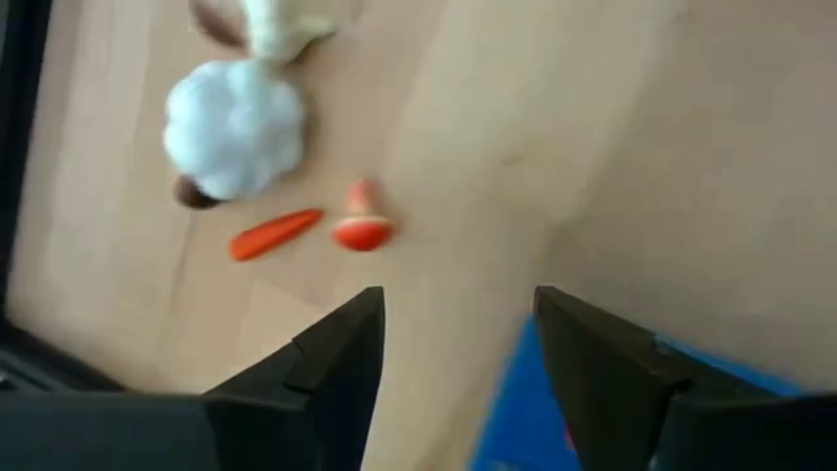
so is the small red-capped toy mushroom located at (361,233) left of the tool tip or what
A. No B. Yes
B
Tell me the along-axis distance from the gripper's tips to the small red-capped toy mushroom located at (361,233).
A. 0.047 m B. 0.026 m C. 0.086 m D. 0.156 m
C
